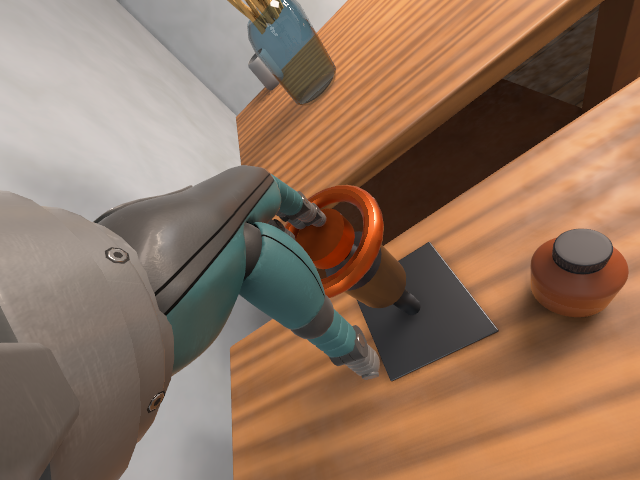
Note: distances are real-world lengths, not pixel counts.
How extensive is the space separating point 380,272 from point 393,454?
0.869 ft

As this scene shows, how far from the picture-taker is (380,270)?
0.794 feet

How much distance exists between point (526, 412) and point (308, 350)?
1.038 feet

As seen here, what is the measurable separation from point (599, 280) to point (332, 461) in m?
0.39

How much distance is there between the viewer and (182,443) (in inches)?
28.42

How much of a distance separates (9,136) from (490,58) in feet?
4.65

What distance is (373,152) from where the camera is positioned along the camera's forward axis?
0.61 metres

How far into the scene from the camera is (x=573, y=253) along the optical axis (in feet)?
0.71

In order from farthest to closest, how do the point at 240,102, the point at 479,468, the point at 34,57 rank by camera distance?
the point at 240,102 → the point at 34,57 → the point at 479,468

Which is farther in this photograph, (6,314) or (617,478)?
(617,478)

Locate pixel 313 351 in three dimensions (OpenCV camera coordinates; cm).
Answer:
(-1.2, 20.5, 46.5)

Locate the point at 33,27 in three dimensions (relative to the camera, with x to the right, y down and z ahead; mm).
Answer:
(-1381, -1024, 1216)

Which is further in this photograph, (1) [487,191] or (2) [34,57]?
(2) [34,57]

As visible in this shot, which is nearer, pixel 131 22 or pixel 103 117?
pixel 103 117

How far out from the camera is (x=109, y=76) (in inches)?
58.24

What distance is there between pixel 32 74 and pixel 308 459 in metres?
1.70

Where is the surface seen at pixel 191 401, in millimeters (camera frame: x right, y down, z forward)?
(-410, 516, 806)

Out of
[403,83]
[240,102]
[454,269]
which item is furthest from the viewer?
[240,102]

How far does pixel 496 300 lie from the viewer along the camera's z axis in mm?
337

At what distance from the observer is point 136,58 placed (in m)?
1.89

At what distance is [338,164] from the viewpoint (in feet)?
2.20

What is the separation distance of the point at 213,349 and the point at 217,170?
1.35 m

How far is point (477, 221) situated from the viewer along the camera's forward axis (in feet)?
1.30
